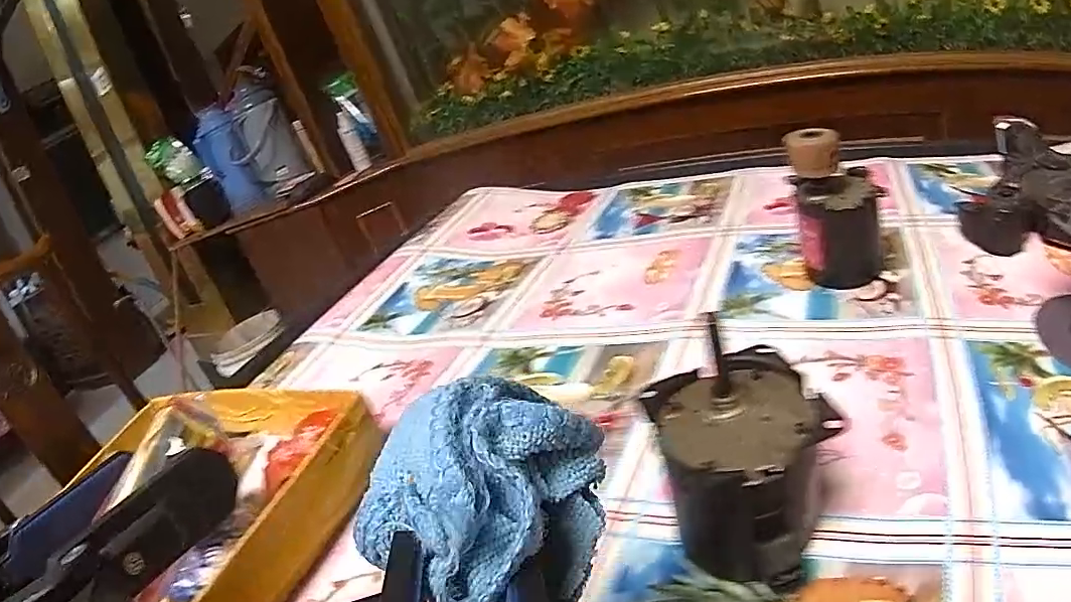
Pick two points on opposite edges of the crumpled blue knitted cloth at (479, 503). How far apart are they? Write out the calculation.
Physical size ≈ 5.0 cm
Edge pixels: (380, 452), (591, 562)
Apparent size = √((591 - 380)² + (562 - 452)²) = 238 px
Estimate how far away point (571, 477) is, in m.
0.120
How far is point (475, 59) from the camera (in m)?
1.366
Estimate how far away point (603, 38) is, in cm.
119.0
